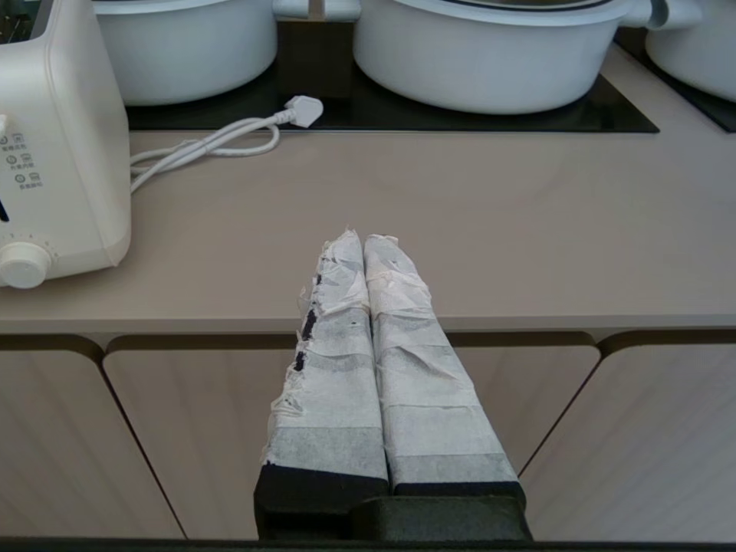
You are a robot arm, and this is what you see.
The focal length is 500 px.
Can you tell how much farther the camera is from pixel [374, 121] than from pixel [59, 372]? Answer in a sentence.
From the camera, pixel [374, 121] is more distant than pixel [59, 372] by 0.190 m.
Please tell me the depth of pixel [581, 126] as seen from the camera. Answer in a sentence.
From where the picture was taken, pixel [581, 126] is about 0.605 m away.
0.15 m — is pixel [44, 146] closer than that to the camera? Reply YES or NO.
NO
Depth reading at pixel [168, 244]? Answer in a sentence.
Looking through the camera, pixel [168, 244] is about 0.409 m away.
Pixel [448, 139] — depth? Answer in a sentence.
Pixel [448, 139] sits 0.562 m from the camera.
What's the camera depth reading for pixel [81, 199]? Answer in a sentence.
The estimated depth of pixel [81, 199] from the camera is 0.304 m.
